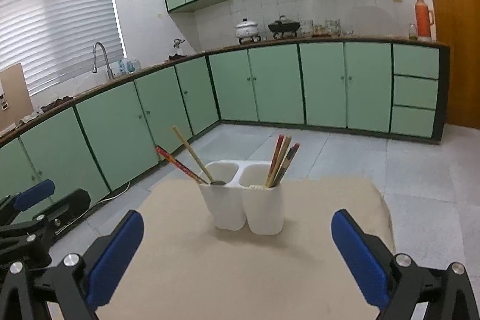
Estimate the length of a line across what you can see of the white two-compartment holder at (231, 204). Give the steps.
Real size ≈ 14.1 cm
Edges: (203, 197), (283, 197)
Size in the image = 283 - 203 = 80 px
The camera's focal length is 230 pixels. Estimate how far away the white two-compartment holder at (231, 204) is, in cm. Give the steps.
Distance = focal length × real size / size in the image = 230 × 14.1 / 80 = 40.5 cm
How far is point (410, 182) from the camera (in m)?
1.075
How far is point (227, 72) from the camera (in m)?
2.073
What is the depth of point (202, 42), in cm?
266.5
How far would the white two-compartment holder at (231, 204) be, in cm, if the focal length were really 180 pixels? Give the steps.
Distance = focal length × real size / size in the image = 180 × 14.1 / 80 = 31.7 cm
